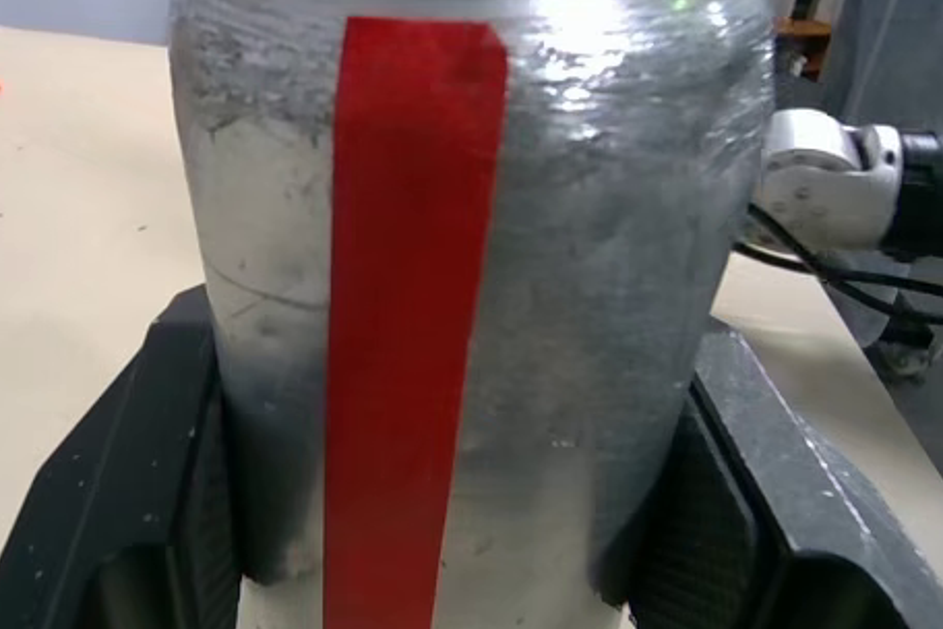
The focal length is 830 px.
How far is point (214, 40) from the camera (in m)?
0.06
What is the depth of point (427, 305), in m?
0.06
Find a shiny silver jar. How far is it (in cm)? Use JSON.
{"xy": [637, 61], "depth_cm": 5.5}
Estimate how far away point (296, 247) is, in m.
0.06
